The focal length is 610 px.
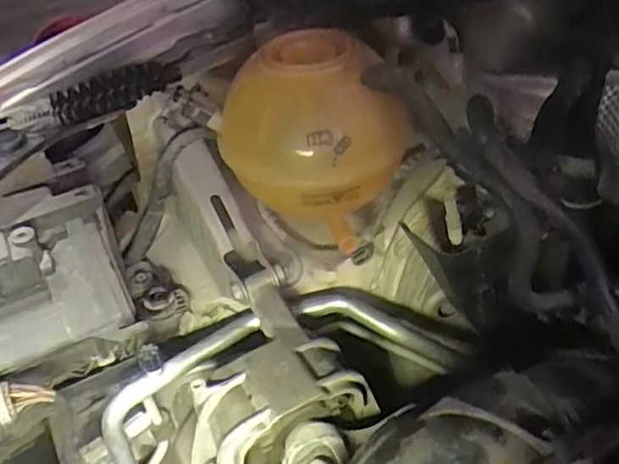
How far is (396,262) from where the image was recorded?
586 mm

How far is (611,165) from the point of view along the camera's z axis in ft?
1.568

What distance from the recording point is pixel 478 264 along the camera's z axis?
47.7cm

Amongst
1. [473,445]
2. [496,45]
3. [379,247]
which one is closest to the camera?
[473,445]

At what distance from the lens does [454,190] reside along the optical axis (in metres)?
0.543

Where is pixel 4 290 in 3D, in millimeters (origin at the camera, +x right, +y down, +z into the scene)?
(-233, 44, 466)

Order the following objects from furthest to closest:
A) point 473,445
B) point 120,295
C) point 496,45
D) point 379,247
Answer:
1. point 379,247
2. point 120,295
3. point 496,45
4. point 473,445

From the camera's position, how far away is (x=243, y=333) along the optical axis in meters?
0.551

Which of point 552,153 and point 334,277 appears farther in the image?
point 334,277

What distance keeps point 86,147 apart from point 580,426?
54.2 cm

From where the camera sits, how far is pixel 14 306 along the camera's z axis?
1.584ft

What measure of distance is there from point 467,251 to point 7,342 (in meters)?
0.369

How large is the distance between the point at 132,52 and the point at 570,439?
0.503 m

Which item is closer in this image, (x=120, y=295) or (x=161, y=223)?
(x=120, y=295)

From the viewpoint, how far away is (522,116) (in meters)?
0.472

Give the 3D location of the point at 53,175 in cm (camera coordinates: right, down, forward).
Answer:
(-22.4, -4.9, 53.4)

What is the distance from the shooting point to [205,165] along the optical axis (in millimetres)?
586

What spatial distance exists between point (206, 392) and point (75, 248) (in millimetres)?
164

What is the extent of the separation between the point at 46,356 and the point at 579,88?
455 millimetres

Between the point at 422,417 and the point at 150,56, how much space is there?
0.432m

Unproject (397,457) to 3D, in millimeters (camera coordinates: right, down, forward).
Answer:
(50, 128, 347)

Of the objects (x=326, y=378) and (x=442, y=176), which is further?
(x=442, y=176)

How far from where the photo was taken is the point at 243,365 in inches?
19.28
